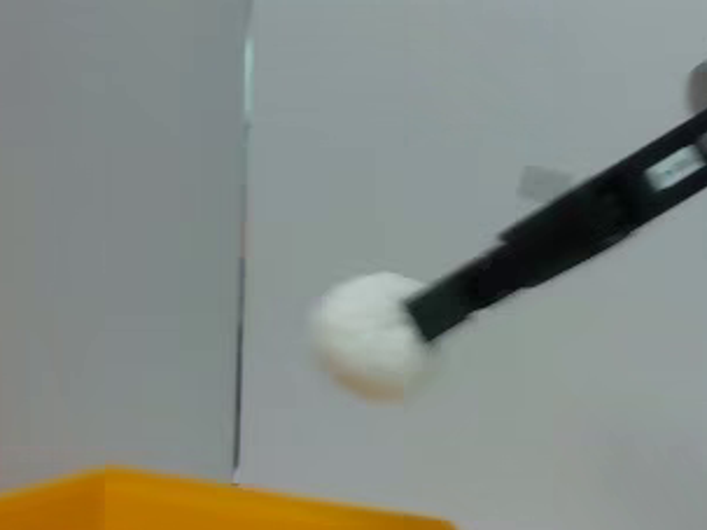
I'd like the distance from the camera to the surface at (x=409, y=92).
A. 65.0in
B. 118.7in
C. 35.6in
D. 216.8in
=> C. 35.6in
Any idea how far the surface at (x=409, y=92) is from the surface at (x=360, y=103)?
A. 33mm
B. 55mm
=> A. 33mm
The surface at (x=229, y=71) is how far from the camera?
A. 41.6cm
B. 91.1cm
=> B. 91.1cm
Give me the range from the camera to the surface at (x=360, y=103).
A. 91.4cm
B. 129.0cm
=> A. 91.4cm
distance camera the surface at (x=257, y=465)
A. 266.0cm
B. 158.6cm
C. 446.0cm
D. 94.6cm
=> D. 94.6cm
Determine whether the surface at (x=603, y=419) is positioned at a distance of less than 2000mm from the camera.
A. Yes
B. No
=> A. Yes
